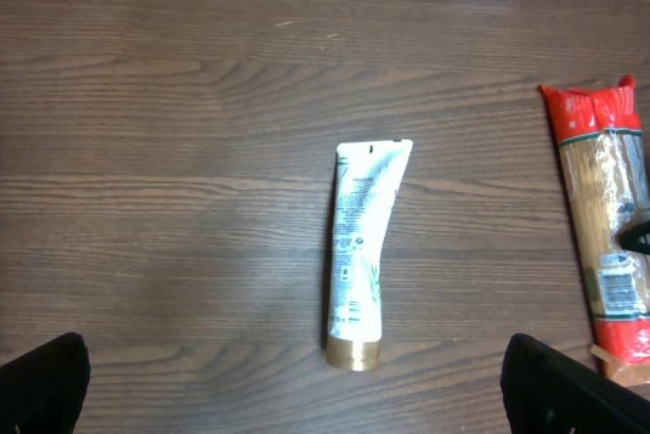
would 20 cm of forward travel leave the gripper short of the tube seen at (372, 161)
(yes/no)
yes

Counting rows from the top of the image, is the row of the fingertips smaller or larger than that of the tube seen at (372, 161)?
larger

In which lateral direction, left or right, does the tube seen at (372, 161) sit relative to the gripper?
right

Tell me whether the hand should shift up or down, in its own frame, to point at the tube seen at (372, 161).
down

